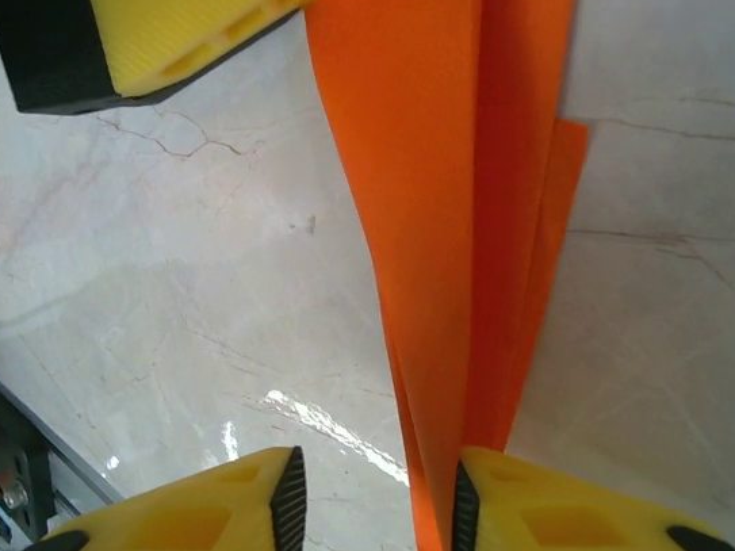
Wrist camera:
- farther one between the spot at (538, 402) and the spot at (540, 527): The spot at (538, 402)
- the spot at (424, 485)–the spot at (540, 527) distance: 41 mm
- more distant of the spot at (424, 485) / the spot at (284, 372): The spot at (284, 372)
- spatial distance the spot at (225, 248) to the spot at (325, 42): 60 mm
